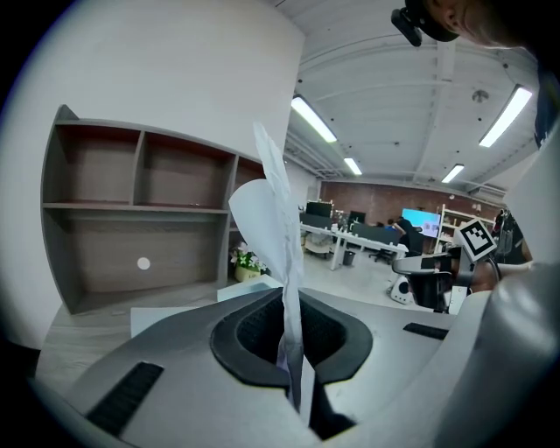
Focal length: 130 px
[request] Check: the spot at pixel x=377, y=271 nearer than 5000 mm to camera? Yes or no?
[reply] Yes
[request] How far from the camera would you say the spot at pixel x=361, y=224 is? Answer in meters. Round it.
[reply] ~2.12 m
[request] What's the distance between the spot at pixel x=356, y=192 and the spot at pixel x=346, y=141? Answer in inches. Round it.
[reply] ~89 in
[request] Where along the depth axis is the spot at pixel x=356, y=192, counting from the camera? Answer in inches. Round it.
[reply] ~175 in
